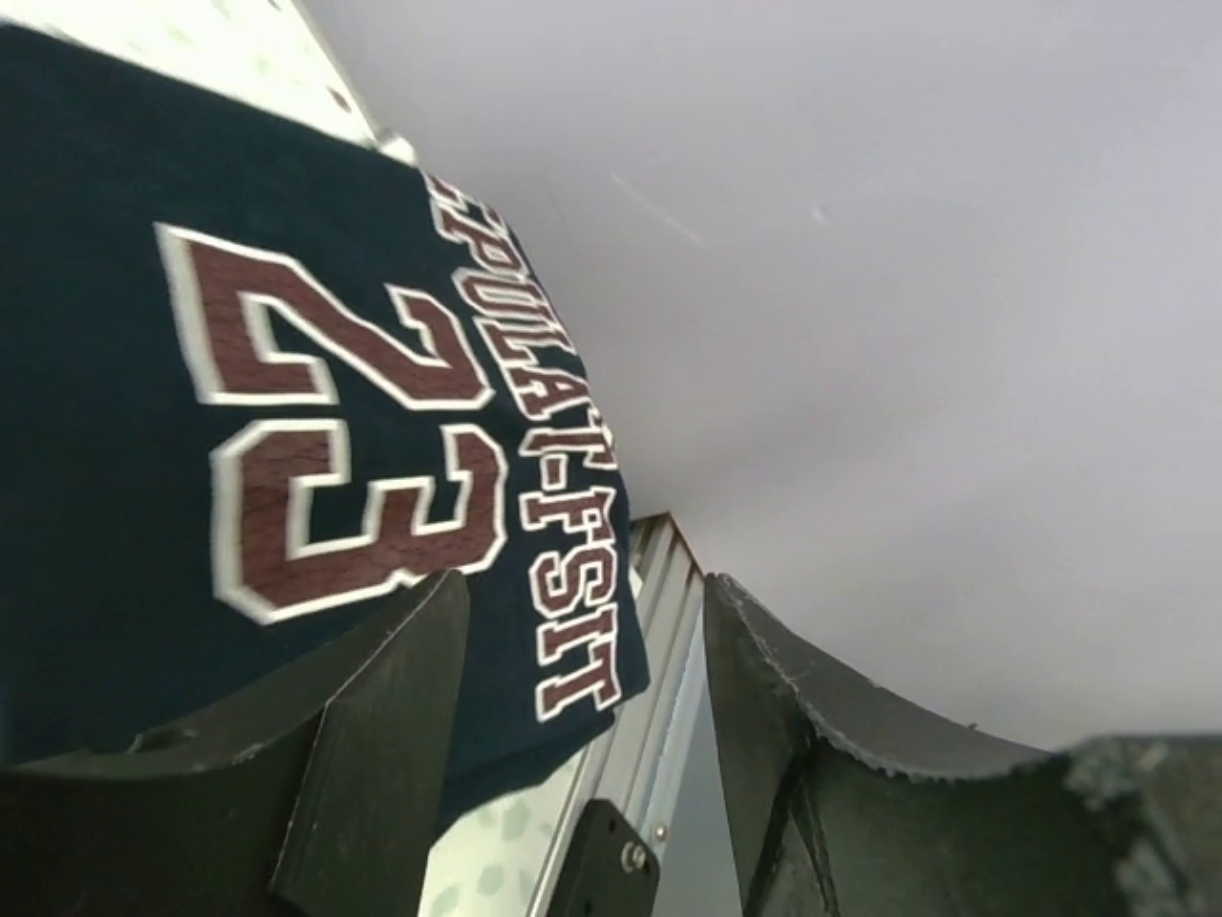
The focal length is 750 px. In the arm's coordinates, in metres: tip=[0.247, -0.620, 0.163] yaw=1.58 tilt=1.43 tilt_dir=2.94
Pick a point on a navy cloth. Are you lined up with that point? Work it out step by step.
Navy cloth: pixel (176, 558)
Spot straight below the gripper: (231, 658)
Offset right in the image: about -0.024 m
Offset up in the image: about 0.021 m
Image right, in the arm's axes = (cos(yaw), sin(yaw)) = (cos(1.58), sin(1.58)) = (-0.009, 1.000)
Image up, in the arm's axes = (-sin(yaw), cos(yaw)) = (-1.000, -0.009)
Move = offset right * image right + offset up * image up = -0.024 * (-0.009, 1.000) + 0.021 * (-1.000, -0.009) = (-0.021, -0.024) m
Goal = tip + move = (0.247, -0.620) + (-0.021, -0.024) = (0.226, -0.644) m
Distance to move = sqrt((-0.021)^2 + (-0.024)^2) = 0.032 m
Lined up (within 0.02 m)? 0.032 >= 0.02, so no
